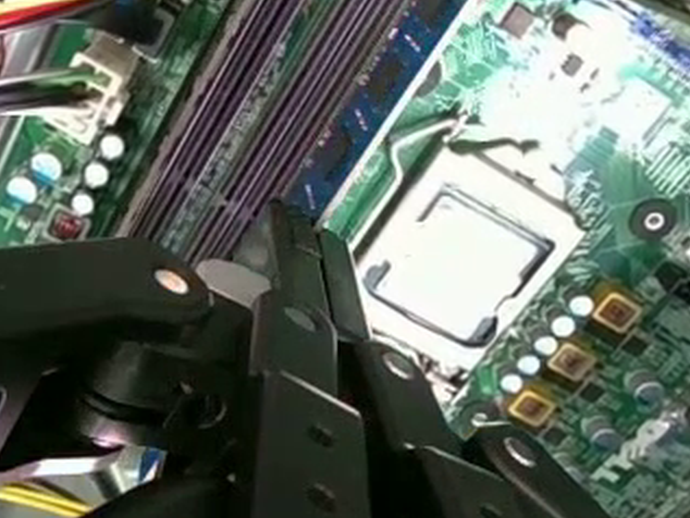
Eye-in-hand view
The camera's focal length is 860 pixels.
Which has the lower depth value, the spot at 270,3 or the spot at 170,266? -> The spot at 170,266, I think.
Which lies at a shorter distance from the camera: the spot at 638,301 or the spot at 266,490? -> Closer: the spot at 266,490
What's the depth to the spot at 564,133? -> It's about 22.8 centimetres away.
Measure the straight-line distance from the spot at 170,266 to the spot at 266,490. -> Approximately 4.6 centimetres.
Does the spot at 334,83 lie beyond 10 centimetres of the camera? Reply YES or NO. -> YES
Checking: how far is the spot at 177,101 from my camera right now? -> The depth is 21.4 centimetres.
